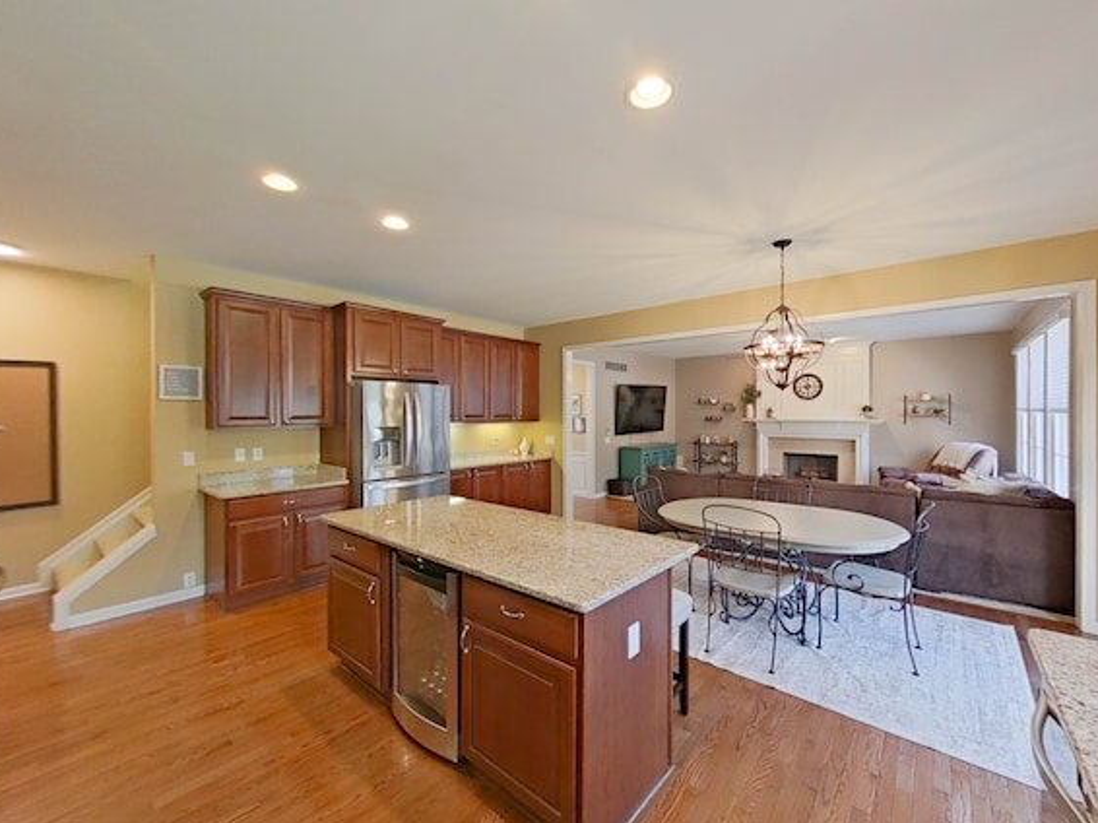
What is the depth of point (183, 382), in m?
3.648
